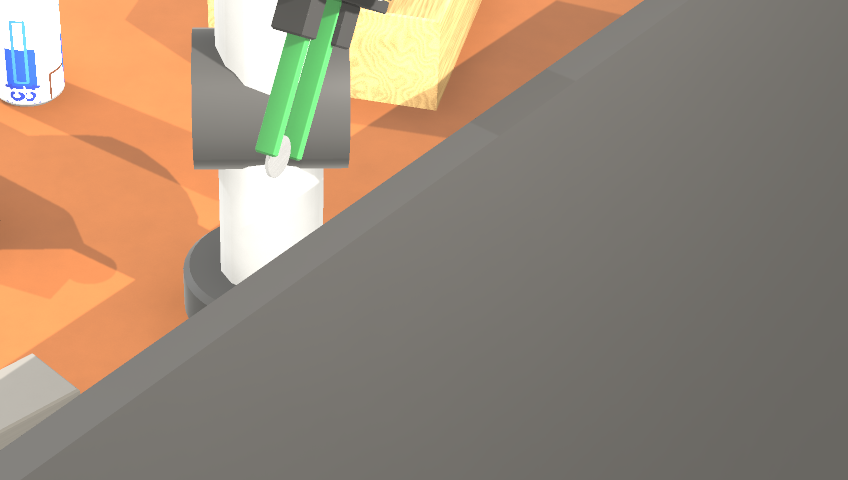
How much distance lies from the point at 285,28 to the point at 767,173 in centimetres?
62.5

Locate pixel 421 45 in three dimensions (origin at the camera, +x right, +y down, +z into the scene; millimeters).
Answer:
(-2, -145, 1520)

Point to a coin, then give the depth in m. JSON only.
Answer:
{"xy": [278, 161], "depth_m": 0.913}

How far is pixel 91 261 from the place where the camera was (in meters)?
1.379

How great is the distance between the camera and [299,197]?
4.149 ft

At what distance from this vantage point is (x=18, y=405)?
1.193m

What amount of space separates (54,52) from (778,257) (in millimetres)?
558

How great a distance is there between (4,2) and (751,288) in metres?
0.581

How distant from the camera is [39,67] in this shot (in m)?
1.511

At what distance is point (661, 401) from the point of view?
1.435m

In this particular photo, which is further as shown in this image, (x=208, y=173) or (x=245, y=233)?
(x=208, y=173)

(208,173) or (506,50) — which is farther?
(506,50)

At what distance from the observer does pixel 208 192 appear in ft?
4.757

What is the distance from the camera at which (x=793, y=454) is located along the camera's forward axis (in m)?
1.743

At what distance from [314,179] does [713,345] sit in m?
0.366

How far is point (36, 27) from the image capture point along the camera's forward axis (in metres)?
1.491

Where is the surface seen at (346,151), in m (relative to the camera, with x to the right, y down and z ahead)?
(-0.047, -0.053, 1.232)

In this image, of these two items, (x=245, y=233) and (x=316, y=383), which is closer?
(x=316, y=383)
